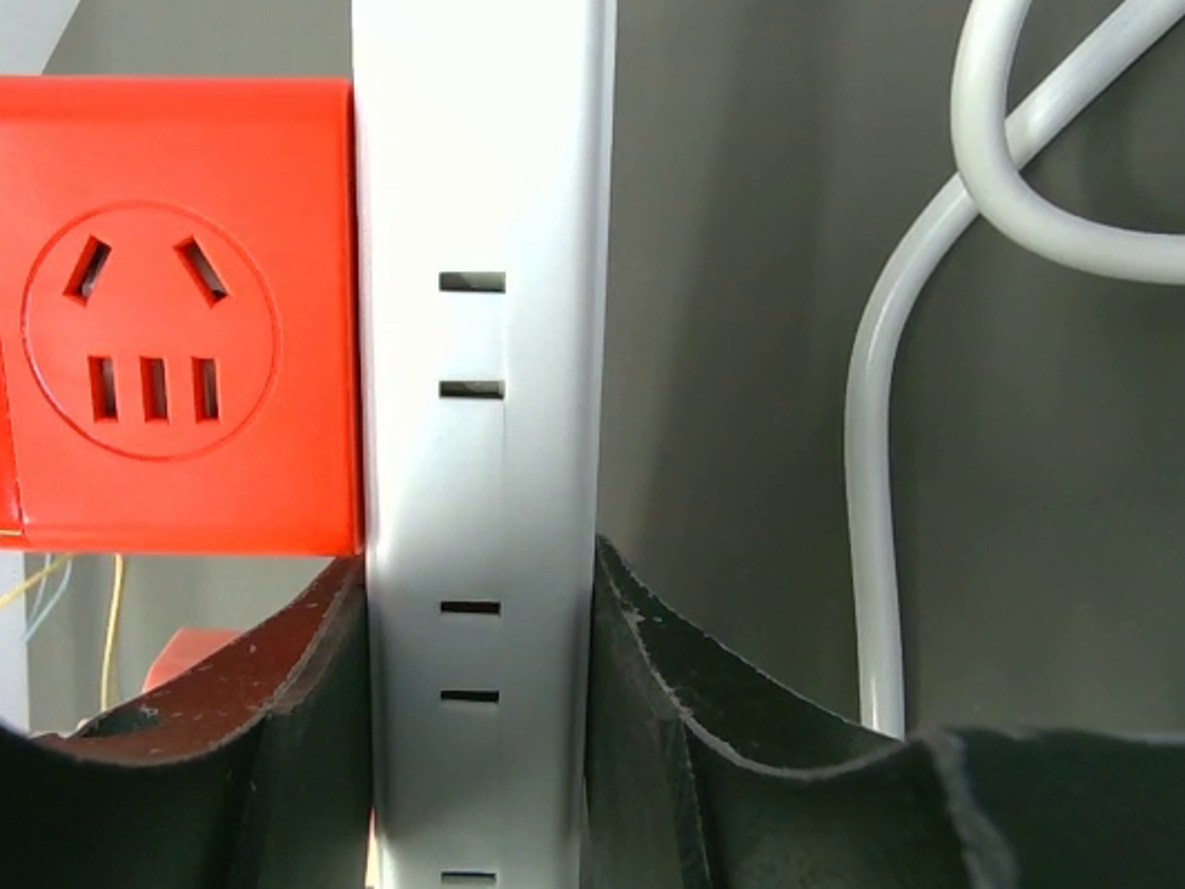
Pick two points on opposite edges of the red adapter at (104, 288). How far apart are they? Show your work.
Real span: about 5.8 cm
Endpoints: (104, 79), (104, 549)
Span in pixels = 549 - 79 = 470 px
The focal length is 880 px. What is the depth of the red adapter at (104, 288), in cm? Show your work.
Depth = focal length * real span / span in pixels = 880 * 5.8 / 470 = 10.9 cm
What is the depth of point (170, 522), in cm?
11.3
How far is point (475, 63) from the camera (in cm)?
9.7
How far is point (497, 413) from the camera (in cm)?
10.8
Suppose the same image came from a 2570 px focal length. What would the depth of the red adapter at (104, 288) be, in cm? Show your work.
Depth = focal length * real span / span in pixels = 2570 * 5.8 / 470 = 31.7 cm
